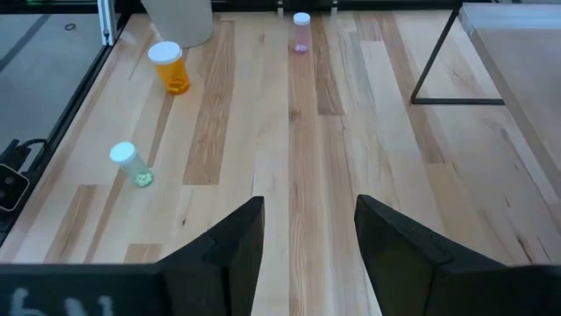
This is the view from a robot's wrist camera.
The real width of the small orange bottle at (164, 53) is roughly 0.039 m.
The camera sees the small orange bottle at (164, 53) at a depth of 0.396 m.
